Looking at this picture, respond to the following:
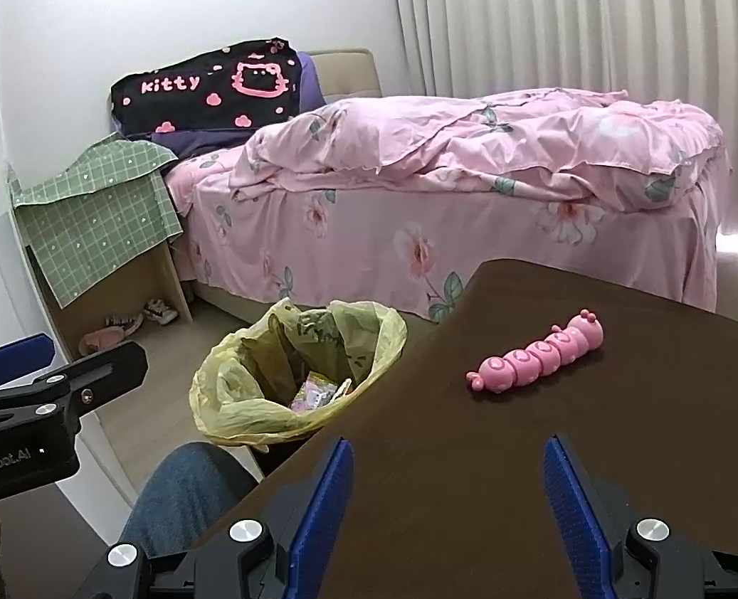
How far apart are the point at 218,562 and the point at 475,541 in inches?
8.54

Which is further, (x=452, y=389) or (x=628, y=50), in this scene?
(x=628, y=50)

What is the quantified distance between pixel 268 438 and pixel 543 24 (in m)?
2.557

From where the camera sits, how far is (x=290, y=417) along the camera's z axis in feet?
1.225

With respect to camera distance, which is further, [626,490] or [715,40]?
[715,40]

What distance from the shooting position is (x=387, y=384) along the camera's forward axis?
38.0 cm

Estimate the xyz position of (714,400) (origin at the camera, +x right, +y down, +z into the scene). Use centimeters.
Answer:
(30.6, 8.7, 29.7)

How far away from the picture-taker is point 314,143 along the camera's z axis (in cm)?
95.1

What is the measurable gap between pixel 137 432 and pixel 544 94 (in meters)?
1.686

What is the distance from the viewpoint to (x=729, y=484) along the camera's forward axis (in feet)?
0.726

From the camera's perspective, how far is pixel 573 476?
3.41 inches

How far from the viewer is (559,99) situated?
1169 millimetres

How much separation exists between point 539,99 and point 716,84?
1.282 meters

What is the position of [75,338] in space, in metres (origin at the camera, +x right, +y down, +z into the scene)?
(-1.375, 0.144, 1.705)

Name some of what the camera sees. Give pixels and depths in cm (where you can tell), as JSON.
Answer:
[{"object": "pink caterpillar toy", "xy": [538, 351], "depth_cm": 35.8}, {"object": "yellow bag", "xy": [234, 392]}, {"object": "brown table", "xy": [697, 463], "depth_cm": 24.7}]

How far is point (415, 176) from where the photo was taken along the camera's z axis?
76.7 centimetres

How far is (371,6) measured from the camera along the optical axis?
98.03 inches

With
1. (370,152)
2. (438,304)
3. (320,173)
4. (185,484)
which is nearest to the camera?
(185,484)
